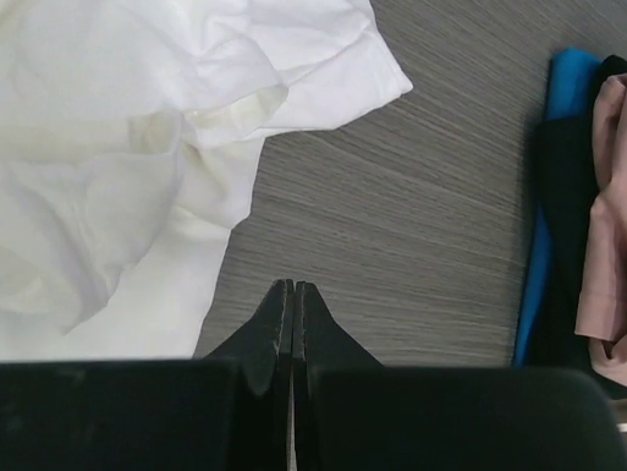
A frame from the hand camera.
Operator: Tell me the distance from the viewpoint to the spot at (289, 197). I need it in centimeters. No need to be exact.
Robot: 23 cm
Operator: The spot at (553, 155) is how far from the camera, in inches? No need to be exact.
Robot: 12 in
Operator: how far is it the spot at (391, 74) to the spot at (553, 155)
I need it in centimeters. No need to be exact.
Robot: 15 cm
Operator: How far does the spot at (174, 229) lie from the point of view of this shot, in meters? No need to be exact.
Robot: 0.19 m
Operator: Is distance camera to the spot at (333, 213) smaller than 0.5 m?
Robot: yep
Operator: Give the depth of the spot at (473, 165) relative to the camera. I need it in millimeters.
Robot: 296 mm
